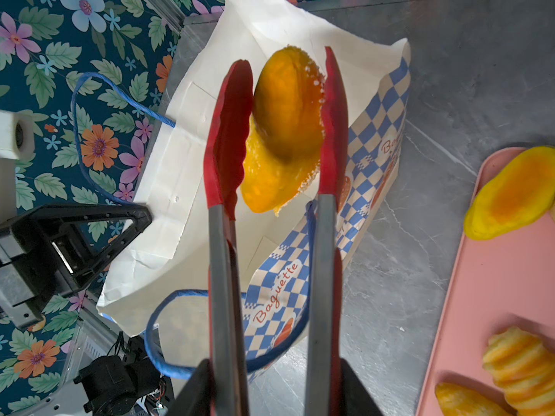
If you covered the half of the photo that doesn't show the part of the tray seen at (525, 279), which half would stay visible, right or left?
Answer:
right
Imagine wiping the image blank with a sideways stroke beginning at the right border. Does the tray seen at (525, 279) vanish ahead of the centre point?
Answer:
yes
